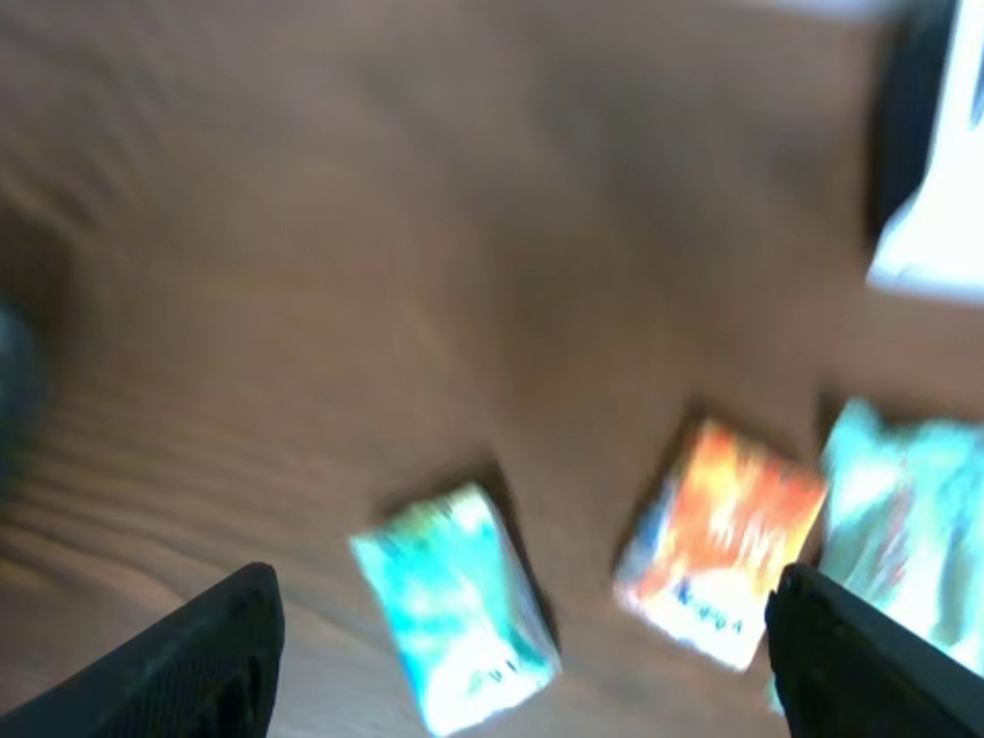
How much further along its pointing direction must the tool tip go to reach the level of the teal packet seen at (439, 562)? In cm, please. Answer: It's 11cm.
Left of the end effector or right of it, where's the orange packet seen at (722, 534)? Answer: Going by the photo, right.
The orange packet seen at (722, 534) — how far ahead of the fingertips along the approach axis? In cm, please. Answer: It's 12cm.
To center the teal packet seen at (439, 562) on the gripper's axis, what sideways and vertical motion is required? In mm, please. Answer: To center the teal packet seen at (439, 562) on the tool axis, the gripper moves 28mm to the left and 92mm down.
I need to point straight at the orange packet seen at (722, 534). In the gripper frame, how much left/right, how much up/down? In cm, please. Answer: The gripper should go 7cm to the right and 9cm down.
